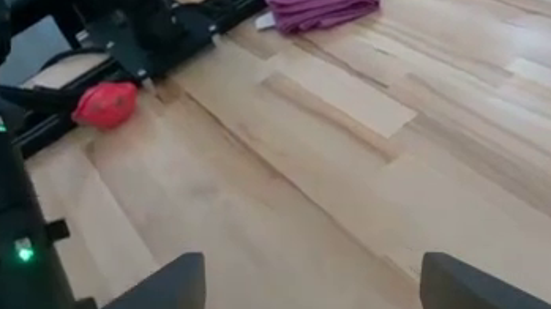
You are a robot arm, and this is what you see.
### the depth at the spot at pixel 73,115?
23.5 in or so.

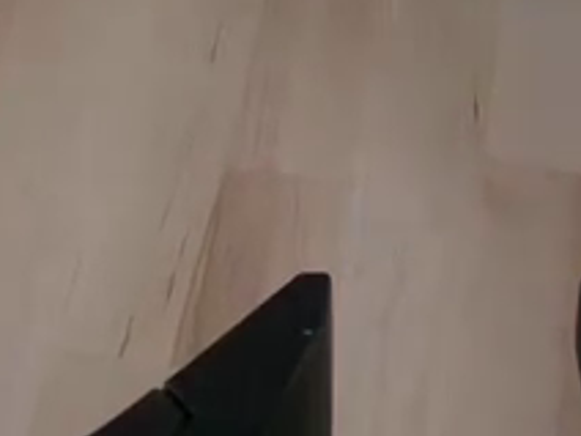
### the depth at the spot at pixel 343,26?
13.7 in or so.

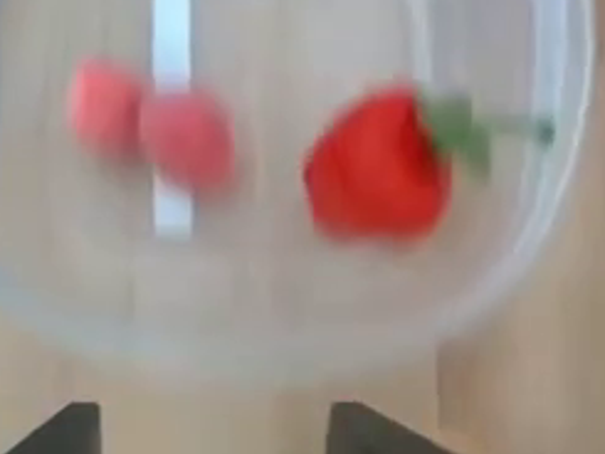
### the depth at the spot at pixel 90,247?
10.2 in or so.

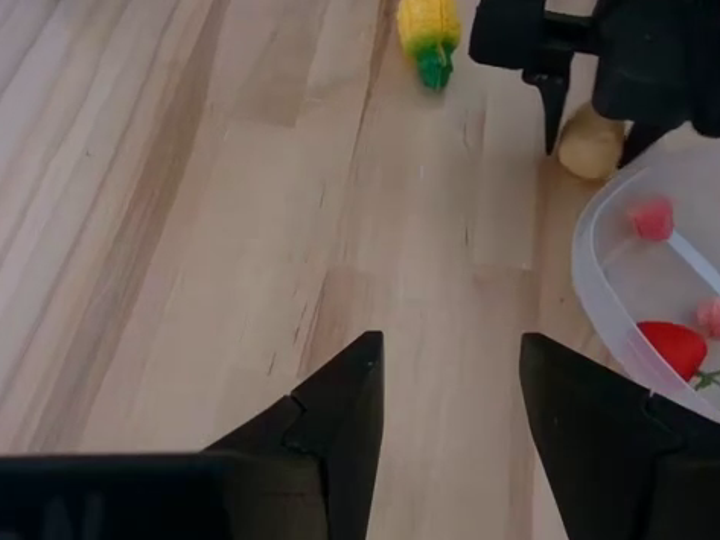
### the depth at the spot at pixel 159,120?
14.7 in or so.

